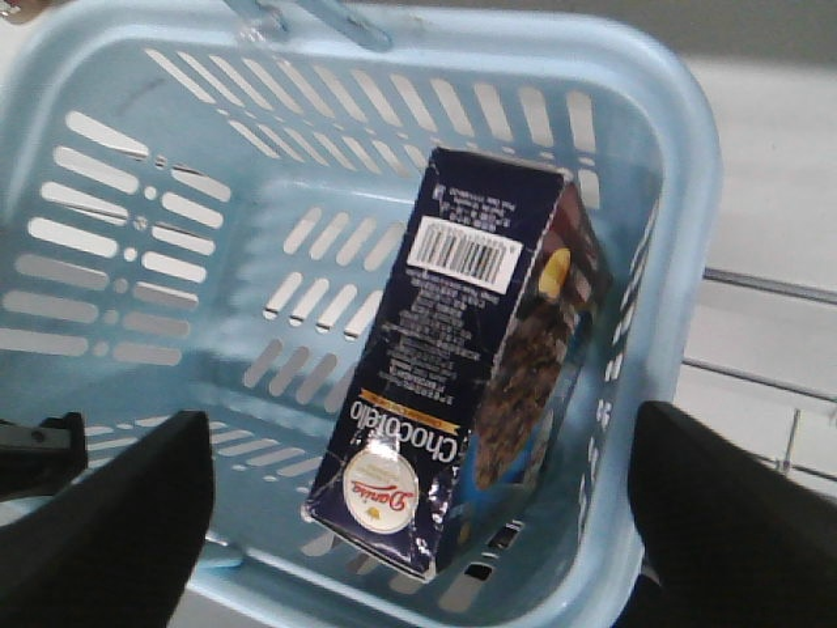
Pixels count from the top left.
How far does the hand need to go straight ahead to be even with the handle near (358, 25)? -> 13.1 cm
How much does the wrist need to advance for the fingertips to be even with the light blue basket near (207, 186)? -> 26.7 cm
From the wrist camera's point of view, how high or low is the handle near (358, 25) relative to the gripper's aim? -> 7.7 cm up
Is the light blue basket near (207, 186) leftwards compared to the claw? Yes or no? -> yes
how far sideways is the handle near (358, 25) from the tool tip -> 1.8 cm left
